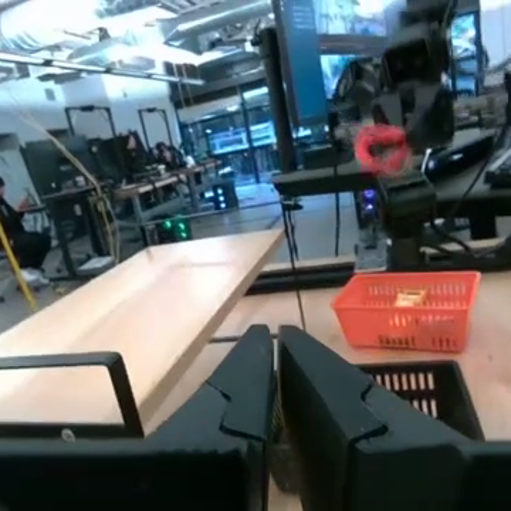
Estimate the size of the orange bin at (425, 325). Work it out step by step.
Real span ≈ 14.3 cm
Edge pixels: (335, 311), (470, 311)
Apparent span = 470 - 335 = 135 px
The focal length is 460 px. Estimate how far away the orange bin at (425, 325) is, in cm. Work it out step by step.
Depth = focal length × real span / apparent span = 460 × 14.3 / 135 = 48.7 cm
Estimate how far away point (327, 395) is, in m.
0.071
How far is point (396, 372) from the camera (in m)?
0.397
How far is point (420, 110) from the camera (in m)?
0.450
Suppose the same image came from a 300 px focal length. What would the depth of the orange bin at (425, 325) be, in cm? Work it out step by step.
Depth = focal length × real span / apparent span = 300 × 14.3 / 135 = 31.8 cm
